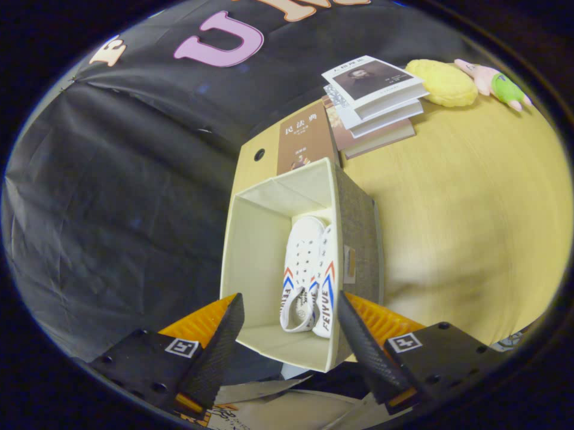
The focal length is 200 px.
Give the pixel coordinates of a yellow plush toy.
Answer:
(443,83)

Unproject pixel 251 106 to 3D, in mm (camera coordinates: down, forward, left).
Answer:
(-544, 719, 157)

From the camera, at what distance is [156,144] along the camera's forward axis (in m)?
0.80

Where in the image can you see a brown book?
(305, 143)

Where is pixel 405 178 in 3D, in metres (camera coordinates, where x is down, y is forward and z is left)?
(-0.065, 0.250, -0.175)

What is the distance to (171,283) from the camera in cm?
75.7

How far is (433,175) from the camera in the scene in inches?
8.49

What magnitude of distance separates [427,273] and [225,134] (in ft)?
3.42

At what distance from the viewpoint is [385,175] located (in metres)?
0.28

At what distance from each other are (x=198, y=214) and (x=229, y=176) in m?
0.28

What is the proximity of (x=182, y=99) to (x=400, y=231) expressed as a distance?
1.03 meters

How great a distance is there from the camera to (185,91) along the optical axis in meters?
0.63

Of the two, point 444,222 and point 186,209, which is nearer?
point 444,222

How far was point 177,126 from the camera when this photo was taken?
84.5 cm

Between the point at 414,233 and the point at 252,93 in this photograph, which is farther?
the point at 252,93

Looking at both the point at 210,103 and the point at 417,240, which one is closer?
the point at 417,240

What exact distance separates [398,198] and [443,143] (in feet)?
0.42

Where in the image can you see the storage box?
(258, 239)

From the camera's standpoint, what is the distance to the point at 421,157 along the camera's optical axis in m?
0.23

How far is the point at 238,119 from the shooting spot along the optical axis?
0.81 m
